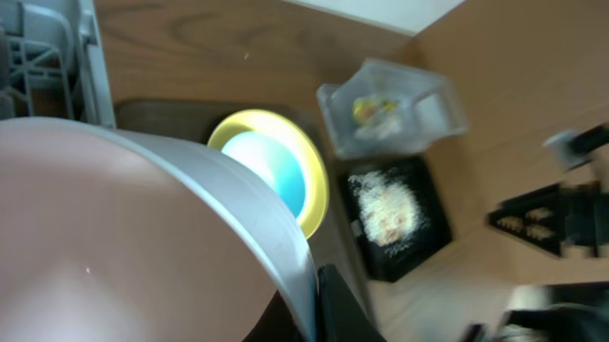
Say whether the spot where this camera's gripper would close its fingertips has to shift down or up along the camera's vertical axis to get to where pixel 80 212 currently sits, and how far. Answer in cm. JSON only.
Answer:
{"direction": "up", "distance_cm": 1.8}

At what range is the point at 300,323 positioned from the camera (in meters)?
0.066

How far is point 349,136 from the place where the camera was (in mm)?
558

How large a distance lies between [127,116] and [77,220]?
0.242m

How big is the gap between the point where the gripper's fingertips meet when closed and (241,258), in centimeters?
3.1

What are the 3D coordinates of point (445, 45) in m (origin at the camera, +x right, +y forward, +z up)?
(0.404, 0.895, 0.370)

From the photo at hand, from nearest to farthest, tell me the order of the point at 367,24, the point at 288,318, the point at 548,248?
the point at 288,318, the point at 548,248, the point at 367,24

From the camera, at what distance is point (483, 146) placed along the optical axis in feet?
2.847

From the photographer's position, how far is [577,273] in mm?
774

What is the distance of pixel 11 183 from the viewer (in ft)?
0.342

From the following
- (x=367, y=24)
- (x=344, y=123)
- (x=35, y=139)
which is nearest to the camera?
(x=35, y=139)

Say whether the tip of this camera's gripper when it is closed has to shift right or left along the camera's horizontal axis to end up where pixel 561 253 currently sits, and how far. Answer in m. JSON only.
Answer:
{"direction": "right", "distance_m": 0.260}

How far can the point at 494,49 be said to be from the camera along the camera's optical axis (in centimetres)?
81.0

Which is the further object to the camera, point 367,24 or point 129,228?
point 367,24

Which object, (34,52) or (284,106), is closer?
(34,52)

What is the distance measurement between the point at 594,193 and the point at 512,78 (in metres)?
0.596

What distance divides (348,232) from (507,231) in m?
0.207

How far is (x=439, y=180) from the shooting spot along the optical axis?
753mm

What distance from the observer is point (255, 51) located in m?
0.484

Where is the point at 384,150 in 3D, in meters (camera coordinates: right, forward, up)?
(0.154, 0.612, 0.042)

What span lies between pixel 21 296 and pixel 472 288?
2.584ft

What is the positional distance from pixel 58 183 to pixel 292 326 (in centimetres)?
10.2

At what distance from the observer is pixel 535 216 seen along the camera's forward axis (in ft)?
1.083

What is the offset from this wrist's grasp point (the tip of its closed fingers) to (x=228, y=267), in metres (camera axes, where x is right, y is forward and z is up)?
(-0.029, 0.022, -0.003)

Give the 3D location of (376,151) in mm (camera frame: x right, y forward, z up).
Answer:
(133, 594, 39)

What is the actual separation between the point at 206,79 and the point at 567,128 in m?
0.828

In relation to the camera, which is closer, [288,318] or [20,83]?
[288,318]
